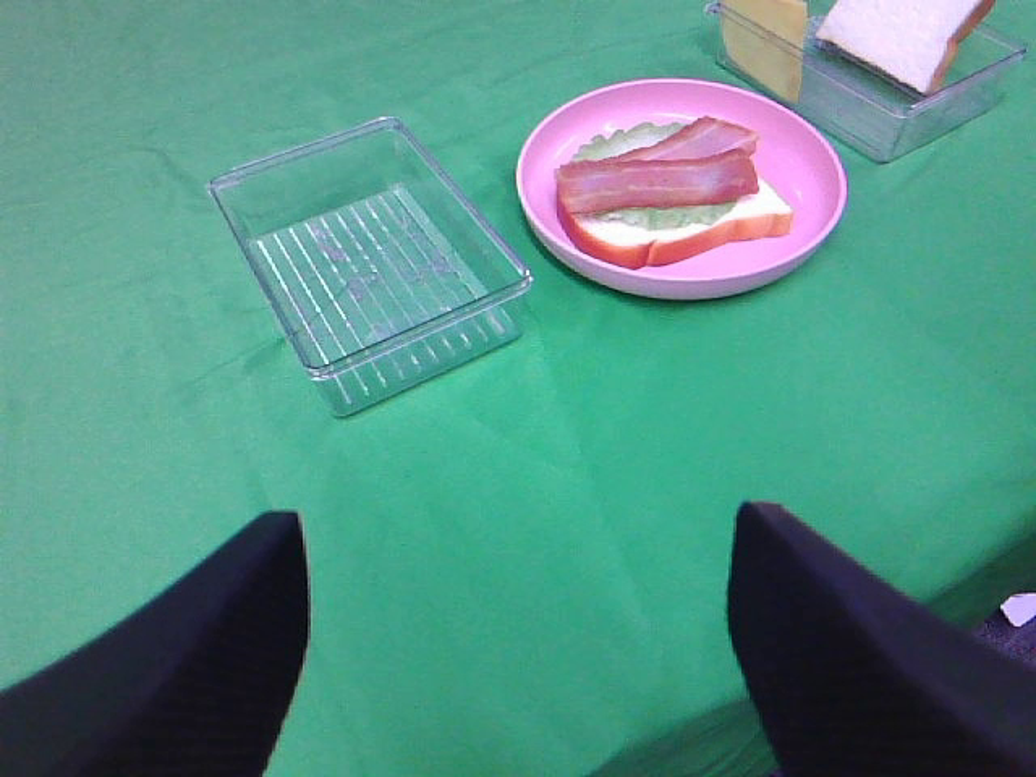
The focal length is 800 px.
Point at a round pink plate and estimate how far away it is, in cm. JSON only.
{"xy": [797, 161], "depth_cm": 54.8}
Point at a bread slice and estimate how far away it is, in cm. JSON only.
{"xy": [908, 39], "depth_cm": 60.7}
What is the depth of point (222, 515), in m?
0.41
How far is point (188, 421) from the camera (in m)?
0.45
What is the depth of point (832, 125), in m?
0.59
